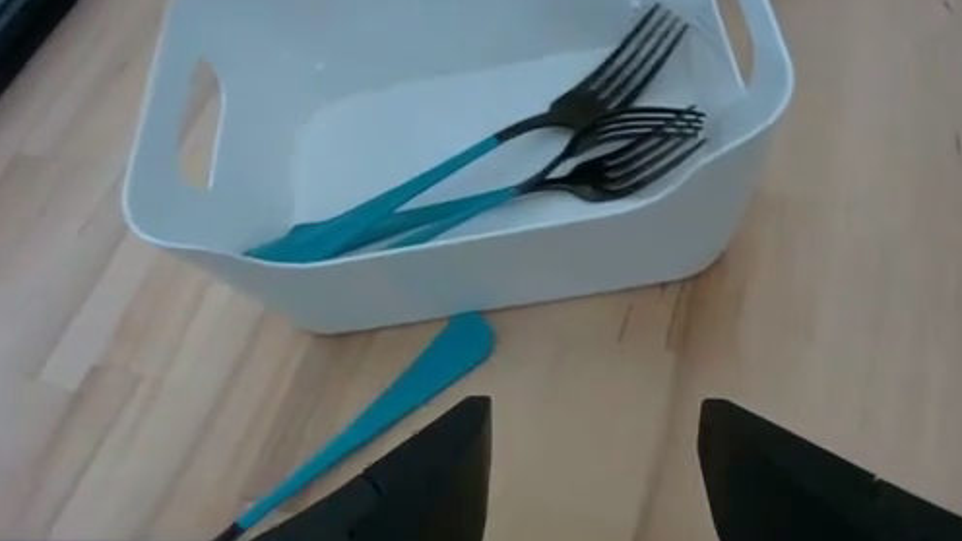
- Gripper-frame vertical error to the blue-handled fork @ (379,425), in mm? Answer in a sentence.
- In gripper coordinates, the vertical correction needed to align with the blue-handled fork @ (379,425) is 55 mm down.
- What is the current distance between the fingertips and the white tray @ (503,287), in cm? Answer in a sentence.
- The white tray @ (503,287) sits 11.9 cm from the gripper's fingertips.
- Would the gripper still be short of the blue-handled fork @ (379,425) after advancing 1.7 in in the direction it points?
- yes
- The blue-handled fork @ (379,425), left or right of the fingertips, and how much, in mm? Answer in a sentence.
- The sideways correction needed to align the end effector with the blue-handled fork @ (379,425) is 70 mm left.
